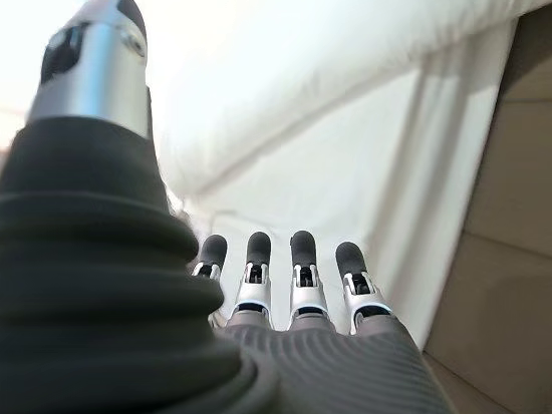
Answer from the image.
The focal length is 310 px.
1. So is the spot at (339, 30) further from the camera than 260 mm, would you say?
A) No B) Yes
B)
2. Guess how far the spot at (438, 160) is from the lens.
A) 475 mm B) 328 mm
A)
3. Which one's nearer, the spot at (186, 205) or the spot at (541, 242)?
A) the spot at (186, 205) B) the spot at (541, 242)
B)
